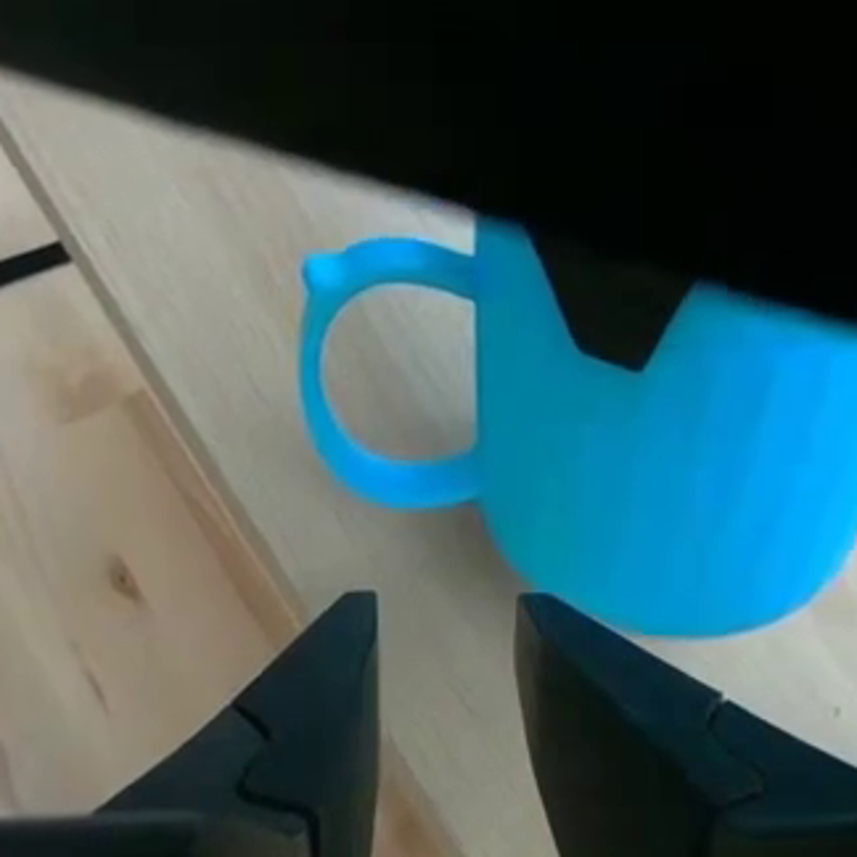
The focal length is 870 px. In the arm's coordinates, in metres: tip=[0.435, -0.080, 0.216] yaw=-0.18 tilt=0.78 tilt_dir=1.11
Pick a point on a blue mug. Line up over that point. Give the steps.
Blue mug: pixel (673, 480)
Spot straight below the gripper: (247, 750)
Error right in the picture ~ 0.043 m
Error up in the picture ~ 0.029 m
Picture right, in the arm's axes = (cos(yaw), sin(yaw)) = (cos(-0.18), sin(-0.18)) = (0.984, -0.179)
Picture up, in the arm's axes = (-sin(yaw), cos(yaw)) = (0.179, 0.984)
Move = error right * picture right + error up * picture up = 0.043 * (0.984, -0.179) + 0.029 * (0.179, 0.984) = (0.048, 0.021) m
Goal = tip + move = (0.435, -0.080) + (0.048, 0.021) = (0.483, -0.059) m
Distance to move = sqrt(0.048**2 + 0.021**2) = 0.052 m
Lined up before moving (within 0.02 m)? 0.052 >= 0.02, so no
